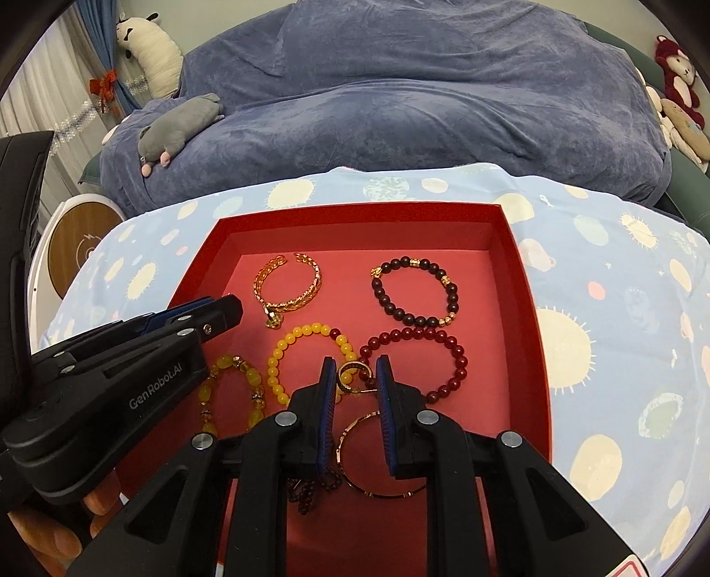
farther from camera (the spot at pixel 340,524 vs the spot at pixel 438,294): spot at pixel 438,294
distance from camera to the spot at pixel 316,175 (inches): 12.9
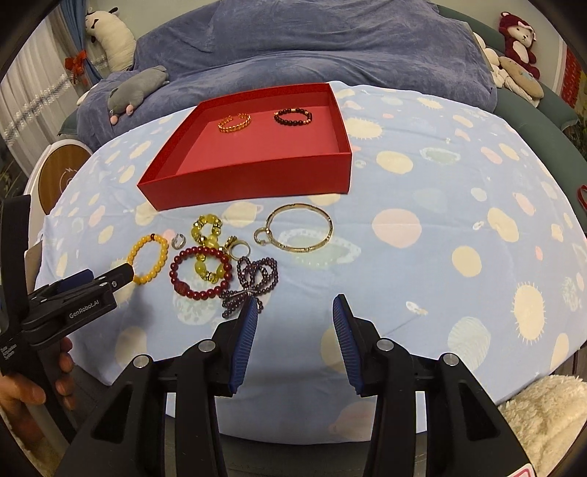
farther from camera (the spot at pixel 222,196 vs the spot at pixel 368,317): spot at pixel 222,196
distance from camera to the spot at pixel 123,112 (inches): 31.1
